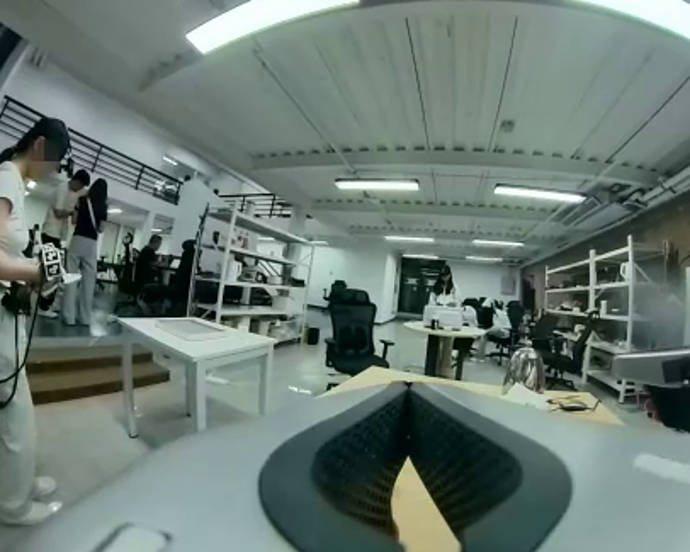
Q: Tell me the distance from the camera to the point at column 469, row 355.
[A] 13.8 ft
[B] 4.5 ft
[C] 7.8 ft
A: [A]
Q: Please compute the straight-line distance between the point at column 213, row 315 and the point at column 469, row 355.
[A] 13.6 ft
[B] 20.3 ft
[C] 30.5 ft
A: [A]
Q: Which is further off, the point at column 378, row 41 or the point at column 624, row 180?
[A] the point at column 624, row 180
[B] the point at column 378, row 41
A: [A]
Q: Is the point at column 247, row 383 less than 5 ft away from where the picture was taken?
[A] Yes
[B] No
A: [B]
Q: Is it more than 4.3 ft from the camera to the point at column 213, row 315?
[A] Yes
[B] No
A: [A]
